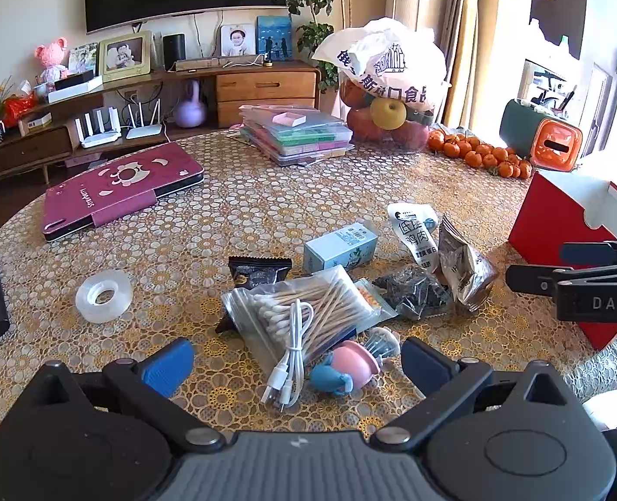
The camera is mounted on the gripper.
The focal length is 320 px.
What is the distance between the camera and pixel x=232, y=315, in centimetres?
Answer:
23.0cm
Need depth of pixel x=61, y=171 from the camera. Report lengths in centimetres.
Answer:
152.2cm
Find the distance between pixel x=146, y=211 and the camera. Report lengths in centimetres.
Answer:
39.1cm
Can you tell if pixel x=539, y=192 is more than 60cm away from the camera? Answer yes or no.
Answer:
No
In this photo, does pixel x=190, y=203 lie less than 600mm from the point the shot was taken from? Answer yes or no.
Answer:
Yes
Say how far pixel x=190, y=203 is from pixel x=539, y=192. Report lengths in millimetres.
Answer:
445mm
